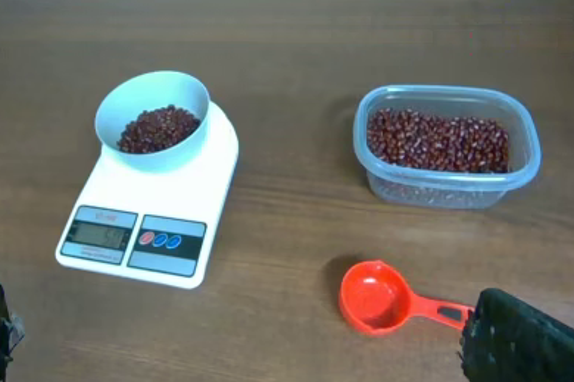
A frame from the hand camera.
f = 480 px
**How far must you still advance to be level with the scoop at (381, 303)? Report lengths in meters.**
0.240 m or so.

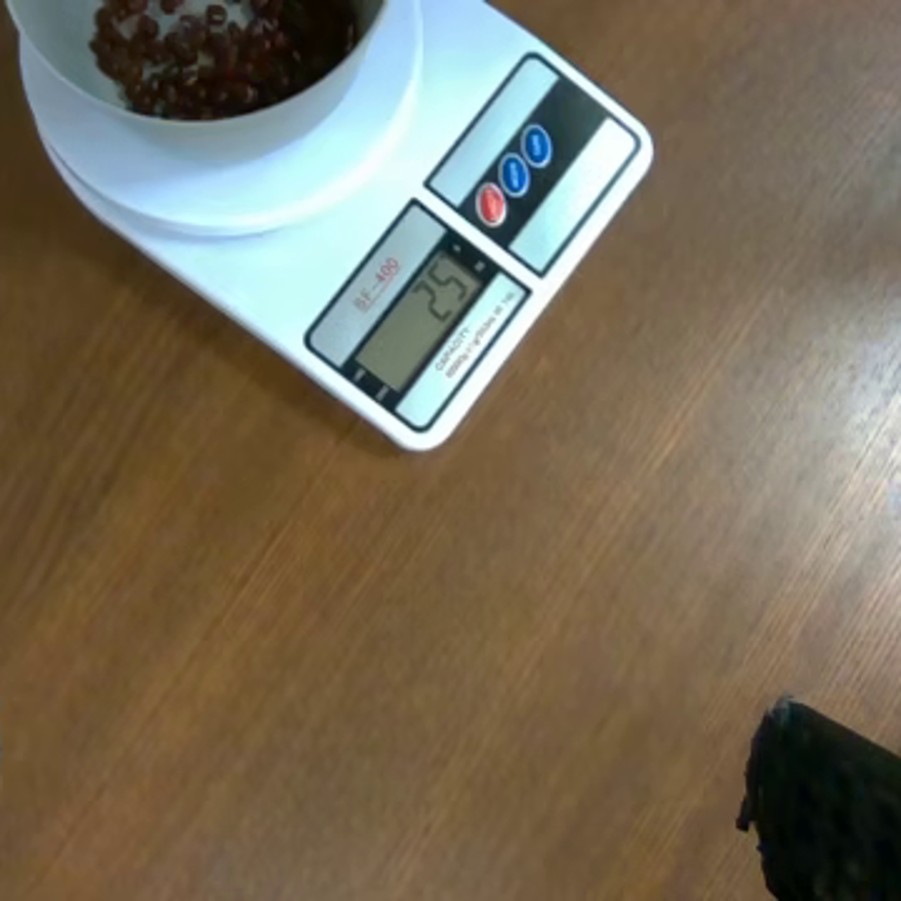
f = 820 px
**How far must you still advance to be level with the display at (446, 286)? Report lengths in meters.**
0.222 m or so.

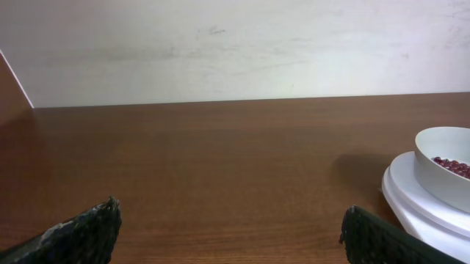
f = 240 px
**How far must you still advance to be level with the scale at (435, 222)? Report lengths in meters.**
0.111 m or so.

